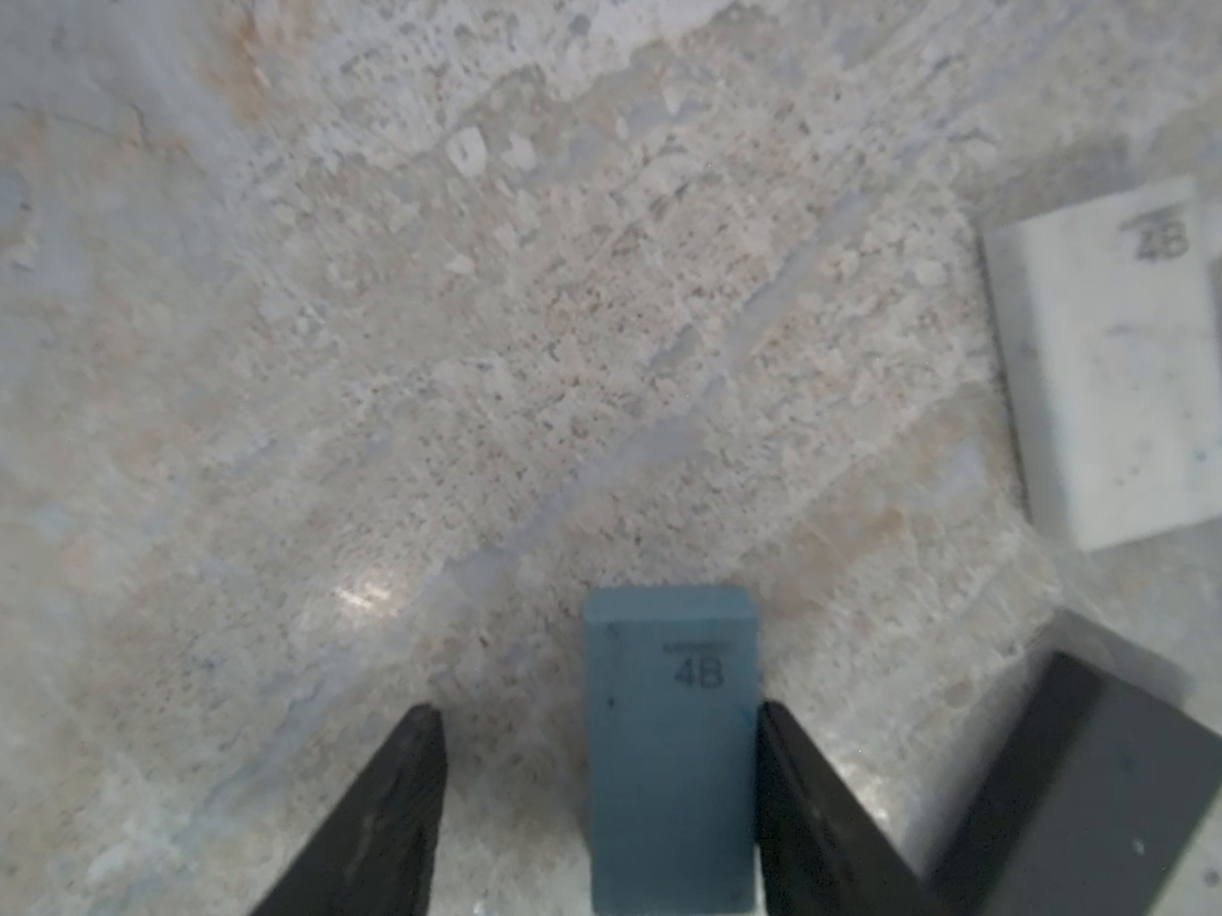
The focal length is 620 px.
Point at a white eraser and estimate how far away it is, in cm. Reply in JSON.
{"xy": [1102, 302], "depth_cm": 8.2}
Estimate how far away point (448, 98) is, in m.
0.088
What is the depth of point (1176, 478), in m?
0.084
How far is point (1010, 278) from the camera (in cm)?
8.6
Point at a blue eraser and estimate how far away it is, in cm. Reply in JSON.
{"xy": [671, 640], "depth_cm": 8.6}
